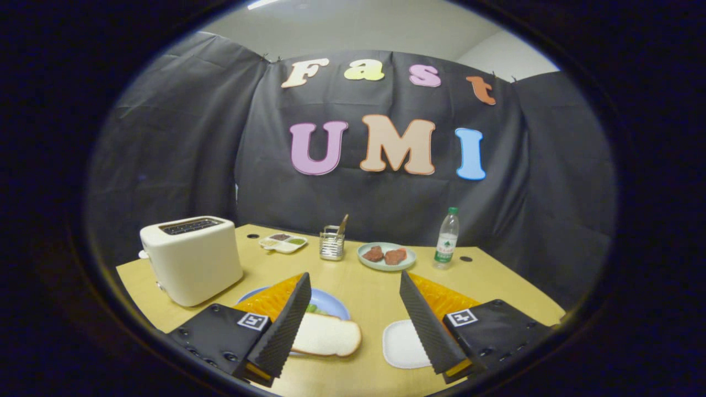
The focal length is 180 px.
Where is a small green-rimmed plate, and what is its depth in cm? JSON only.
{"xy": [386, 246], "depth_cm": 66.3}
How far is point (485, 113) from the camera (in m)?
0.739
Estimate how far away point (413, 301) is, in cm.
10.1
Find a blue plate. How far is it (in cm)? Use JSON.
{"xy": [324, 299], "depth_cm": 30.9}
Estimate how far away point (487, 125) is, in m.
0.744
